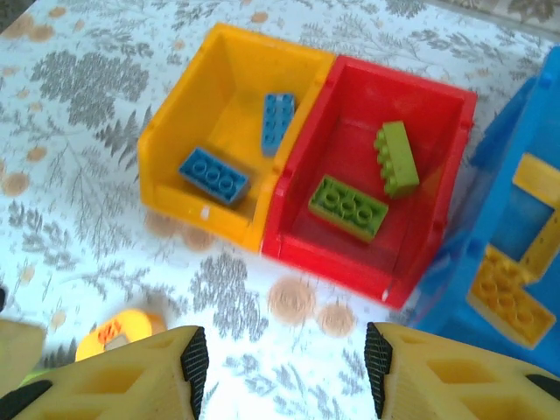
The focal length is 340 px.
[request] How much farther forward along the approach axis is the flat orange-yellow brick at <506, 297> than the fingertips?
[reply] 14.0cm
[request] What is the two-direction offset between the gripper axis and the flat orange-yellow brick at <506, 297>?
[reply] right: 17.5cm, then down: 10.3cm
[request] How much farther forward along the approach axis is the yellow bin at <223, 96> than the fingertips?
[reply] 30.2cm
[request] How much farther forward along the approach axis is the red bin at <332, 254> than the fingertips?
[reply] 15.6cm
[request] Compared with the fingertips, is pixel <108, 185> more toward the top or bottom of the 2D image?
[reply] top
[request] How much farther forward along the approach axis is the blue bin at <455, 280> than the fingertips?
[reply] 8.8cm
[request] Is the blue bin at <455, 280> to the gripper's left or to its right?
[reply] right
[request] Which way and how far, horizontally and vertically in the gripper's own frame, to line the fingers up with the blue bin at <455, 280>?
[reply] right: 9.8cm, then down: 4.6cm
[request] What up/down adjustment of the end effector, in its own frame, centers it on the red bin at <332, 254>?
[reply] down: 7.2cm
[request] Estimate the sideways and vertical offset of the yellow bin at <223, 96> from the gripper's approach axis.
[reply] left: 6.0cm, then up: 2.8cm
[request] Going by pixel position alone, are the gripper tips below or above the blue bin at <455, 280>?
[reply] below
